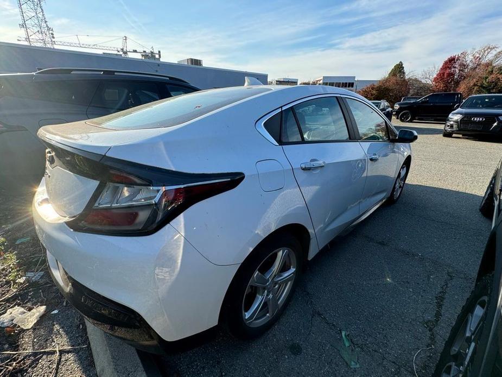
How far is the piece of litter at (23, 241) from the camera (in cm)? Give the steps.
Edge pixels: (15, 242), (30, 239)
Physical span ≈ 17.3 cm
Span in the image = √((30 − 15)² + (242 − 239)²) = 15 px
Focal length ≈ 260 px
Depth = focal length × physical span / span in the image = 260 × 17.3 / 15 = 299.9 cm
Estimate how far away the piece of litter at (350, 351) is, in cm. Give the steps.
Edge pixels: (340, 331), (356, 368)
Physical span ≈ 26.9 cm
Span in the image = √((356 − 340)² + (368 − 331)²) = 40 px
Depth = focal length × physical span / span in the image = 260 × 26.9 / 40 = 174.8 cm
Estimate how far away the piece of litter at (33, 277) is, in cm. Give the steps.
Edge pixels: (25, 276), (43, 274)
Physical span ≈ 17.2 cm
Span in the image = √((43 − 25)² + (276 − 274)²) = 18 px
Depth = focal length × physical span / span in the image = 260 × 17.2 / 18 = 248.4 cm
